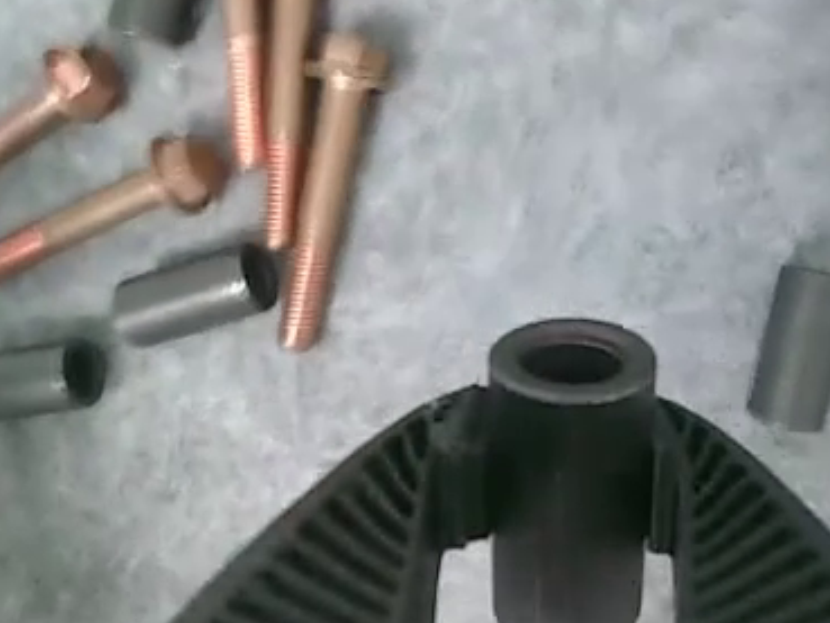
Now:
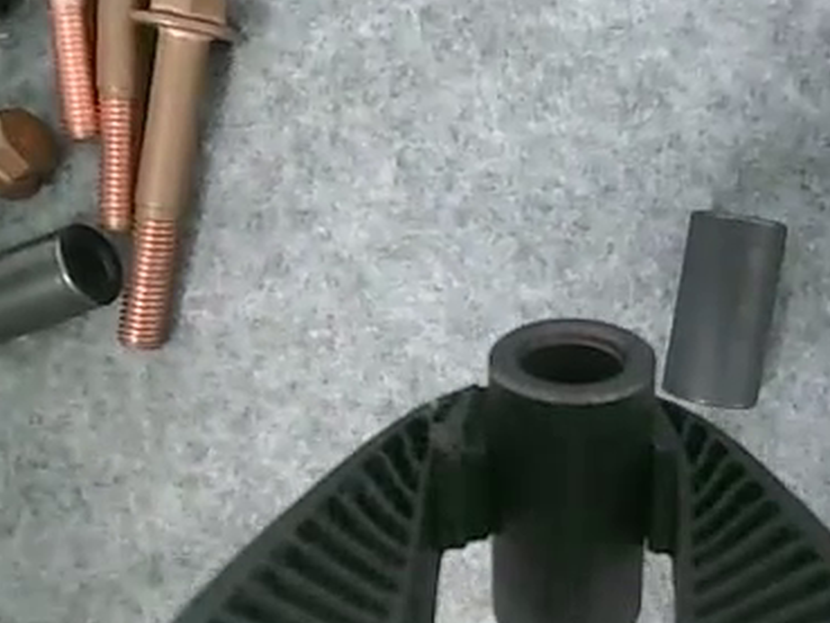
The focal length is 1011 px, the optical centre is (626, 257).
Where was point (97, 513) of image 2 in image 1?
[250, 486]
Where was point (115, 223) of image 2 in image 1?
[276, 241]
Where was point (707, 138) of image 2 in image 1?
[793, 196]
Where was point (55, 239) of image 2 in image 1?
[233, 254]
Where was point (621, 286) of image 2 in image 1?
[711, 319]
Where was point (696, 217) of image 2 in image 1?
[783, 268]
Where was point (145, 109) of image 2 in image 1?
[308, 145]
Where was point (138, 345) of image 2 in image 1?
[292, 346]
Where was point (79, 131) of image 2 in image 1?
[248, 158]
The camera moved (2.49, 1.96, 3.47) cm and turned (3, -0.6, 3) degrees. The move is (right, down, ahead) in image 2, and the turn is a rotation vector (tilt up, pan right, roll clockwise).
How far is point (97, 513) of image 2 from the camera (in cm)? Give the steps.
Same point in image 1: (250, 486)
Lens distortion: small
Corrected for the turn = (250, 486) rotated by (-3, 0.6, -3) degrees = (271, 561)
Parallax in x = 271 - 97 = 174 px
Pixels from centre = 271 - 626 = -355 px
Depth = (focal length * move right - pixels from centre * move ahead) / parallax = (1011 * 2.49 - (-355) * 3.47) / 174 = (2517.39 - (-1231.85)) / 174 = 3749.24 / 174 = 21.5 cm
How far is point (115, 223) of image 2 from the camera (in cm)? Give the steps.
Same point in image 1: (276, 241)
Lens distortion: small
Corrected for the turn = (276, 241) rotated by (-3, 0.6, -3) degrees = (288, 312)
Parallax in x = 288 - 115 = 173 px
Pixels from centre = 288 - 626 = -338 px
Depth = (focal length * move right - pixels from centre * move ahead) / parallax = (1011 * 2.49 - (-338) * 3.47) / 173 = (2517.39 - (-1172.86)) / 173 = 3690.25 / 173 = 21.3 cm
